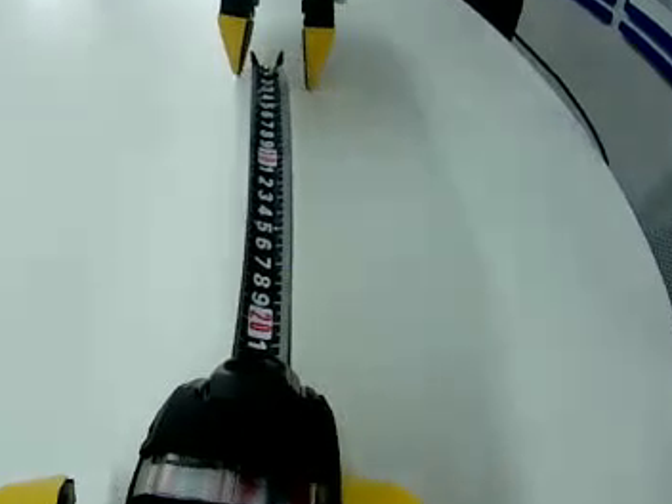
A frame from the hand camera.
Q: depth from camera for point (394,503)
In millimetres, please.
A: around 85 millimetres
Q: From this vantage point, how far off is point (384,413), in millimetres?
A: around 156 millimetres
Q: For this image, determine the depth of point (16,296). In millimetres, please.
A: around 153 millimetres
Q: Where along the depth axis is point (336,333), counting from the camera, in millimetres?
A: around 173 millimetres
Q: Distance of point (525,153) from the lens, in millimetres?
A: around 283 millimetres
Q: Along the viewing direction, how far away is point (224,96), in millimetres?
A: around 268 millimetres
Q: Give me the direct distance from point (384,413) to point (16,296). In millimetres, please.
A: around 182 millimetres
